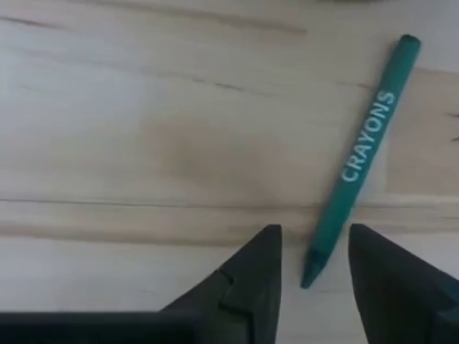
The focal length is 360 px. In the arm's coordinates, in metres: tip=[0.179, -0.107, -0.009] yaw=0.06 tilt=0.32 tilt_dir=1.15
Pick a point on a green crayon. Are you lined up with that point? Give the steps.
Green crayon: at (357, 165)
Going straight down, the gripper lands at: (307, 228)
Gap right in the picture: about 0.017 m
Gap up in the picture: about 0.022 m
Picture right, in the arm's axes = (cos(yaw), sin(yaw)) = (cos(0.06), sin(0.06)) = (0.998, 0.060)
Picture up, in the arm's axes = (-sin(yaw), cos(yaw)) = (-0.060, 0.998)
Move = gap right * picture right + gap up * picture up = 0.017 * (0.998, 0.060) + 0.022 * (-0.060, 0.998) = (0.016, 0.023) m
New position = tip + move = (0.179, -0.107) + (0.016, 0.023) = (0.195, -0.084) m
Length of the move = sqrt(0.016^2 + 0.023^2) = 0.028 m
Lined up (within 0.02 m)? 0.028 >= 0.02, so no
